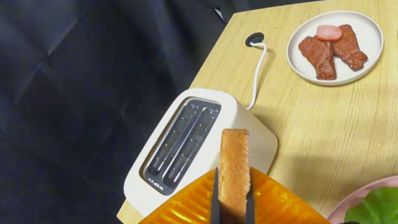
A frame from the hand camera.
Work out how far the leafy greens located at <391, 217> is from the camera's viewpoint. -> 19.7 cm.
How far from the camera would you say the spot at <96, 49> is? -> 82.3 cm.
Can you estimate how far the white toaster located at <192, 145> is from the orange ridged plate located at <192, 209>? -> 19.0 cm.
Quick sanity check: the orange ridged plate located at <192, 209> more than 6 cm out from the camera? -> Yes.
